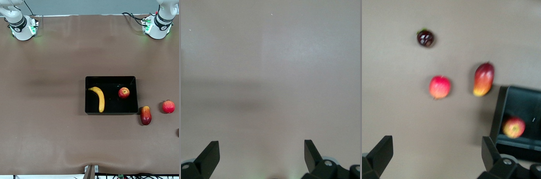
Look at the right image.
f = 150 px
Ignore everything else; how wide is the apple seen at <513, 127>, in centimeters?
6.8
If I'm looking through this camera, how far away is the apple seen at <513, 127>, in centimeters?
50.9
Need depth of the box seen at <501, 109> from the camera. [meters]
0.497
